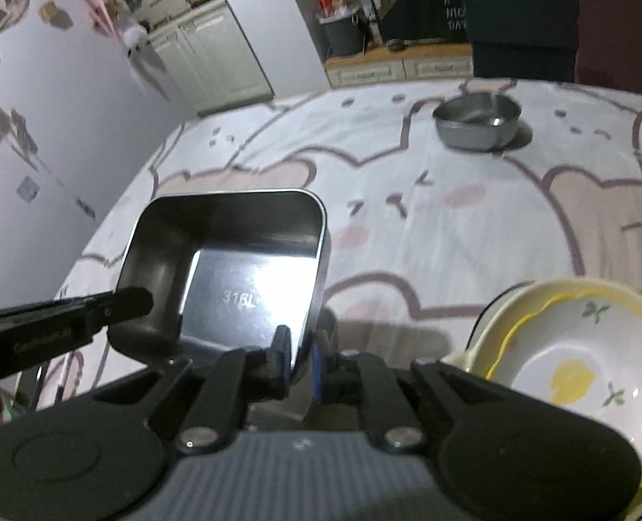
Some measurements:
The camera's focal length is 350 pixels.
What's the 3D distance pixel x=581, y=366 to pixel x=334, y=277 in cm? Tell me briefly.
Taking depth into account, pixel x=581, y=366 and pixel x=334, y=277 are 24.0 centimetres apart.

In the actual world, pixel x=272, y=54 is how far from pixel x=388, y=248 in cm? Tell me briefly.
As the crow flies, pixel x=272, y=54 to pixel x=388, y=248 is 214.8 centimetres.

Say which is more distant from the camera: pixel x=334, y=277 or pixel x=22, y=272. Tell me briefly.
From the camera's viewpoint, the farther of pixel x=334, y=277 and pixel x=22, y=272 is pixel x=22, y=272.

I need the actual distance from pixel x=133, y=23 to pixel x=22, y=272, not the on-screen one. Use cm. Tell me briefly.
Measured in 3D, the distance from pixel x=133, y=23 to pixel x=22, y=272 is 86.0 centimetres.

Check which of pixel x=272, y=54 and pixel x=133, y=23 is farther from the camera. Tell me briefly.
When pixel x=272, y=54 and pixel x=133, y=23 are compared by camera distance, the farther is pixel x=272, y=54.

Looking at this photo, what's the depth of pixel x=388, y=248 in cm? Tell me briefly.
The camera is separated from pixel x=388, y=248 by 34.2 centimetres.

Which sits further from the lens, pixel x=581, y=366 or pixel x=203, y=416? Tell me briefly.
Of the pair pixel x=203, y=416 and pixel x=581, y=366, the one farther out is pixel x=581, y=366.

